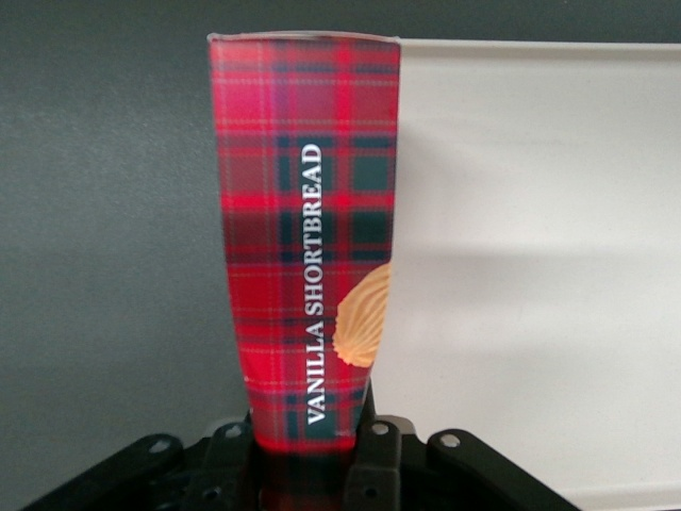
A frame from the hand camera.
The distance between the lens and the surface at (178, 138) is 208 mm.
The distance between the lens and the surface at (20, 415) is 219 mm.
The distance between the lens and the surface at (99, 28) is 198 mm.
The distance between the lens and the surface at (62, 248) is 210 mm.
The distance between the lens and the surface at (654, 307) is 243 mm.
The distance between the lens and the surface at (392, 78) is 76 mm.
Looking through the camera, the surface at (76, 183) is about 206 mm away.
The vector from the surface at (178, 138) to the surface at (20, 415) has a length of 170 mm.
